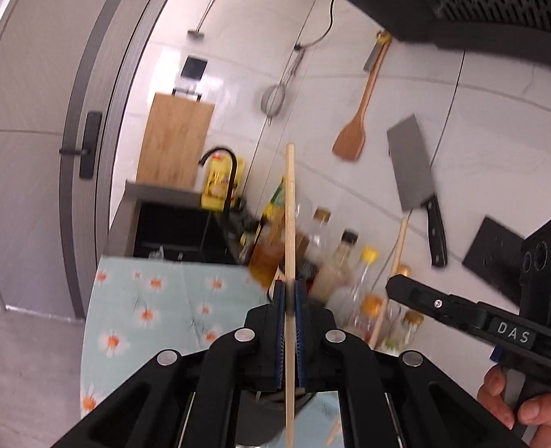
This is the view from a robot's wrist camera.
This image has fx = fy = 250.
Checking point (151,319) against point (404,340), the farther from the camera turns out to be point (151,319).
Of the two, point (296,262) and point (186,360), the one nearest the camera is point (186,360).
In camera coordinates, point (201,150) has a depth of 964 millimeters.
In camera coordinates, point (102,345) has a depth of 314 millimeters.
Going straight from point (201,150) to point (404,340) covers 948 millimeters.
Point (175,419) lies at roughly 52 millimeters from the camera.
